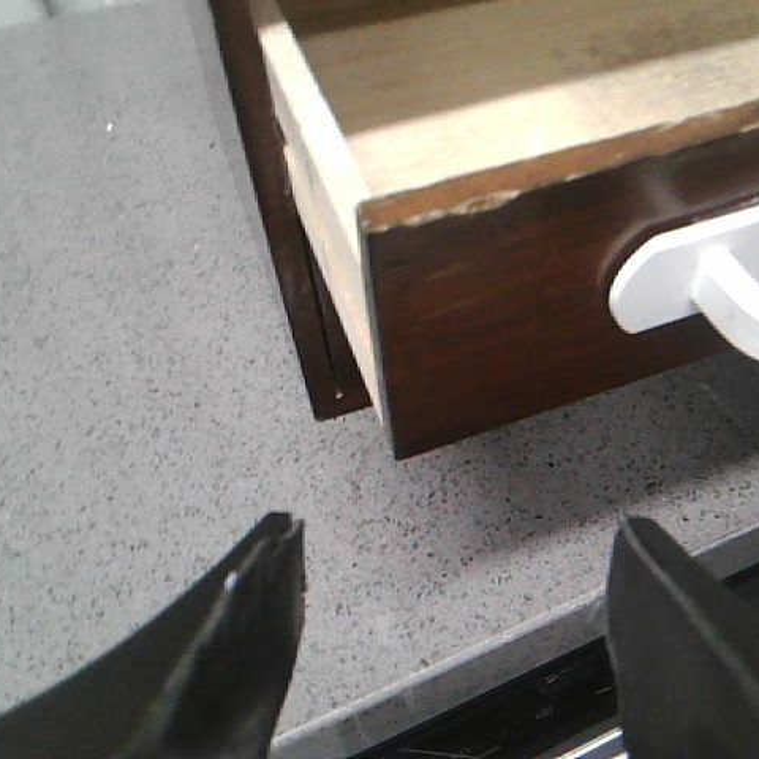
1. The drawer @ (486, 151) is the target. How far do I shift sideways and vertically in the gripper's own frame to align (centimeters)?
right: 1.3 / up: 3.8
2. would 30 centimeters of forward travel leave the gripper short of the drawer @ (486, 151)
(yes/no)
no
